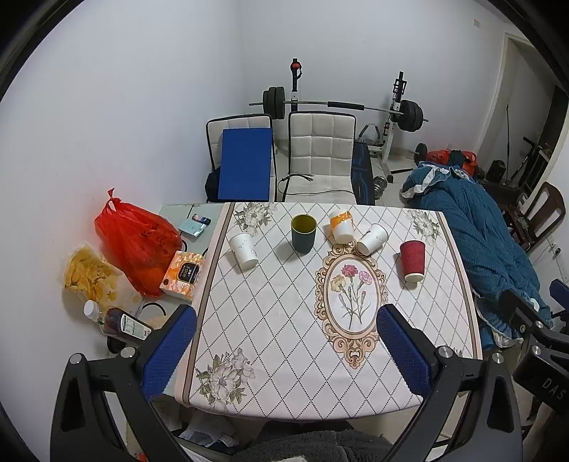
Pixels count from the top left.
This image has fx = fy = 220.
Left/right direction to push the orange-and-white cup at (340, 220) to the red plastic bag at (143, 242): left.
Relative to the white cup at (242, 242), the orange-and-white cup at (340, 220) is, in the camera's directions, 11.4 inches right, 2.7 inches up and 1.2 inches forward.
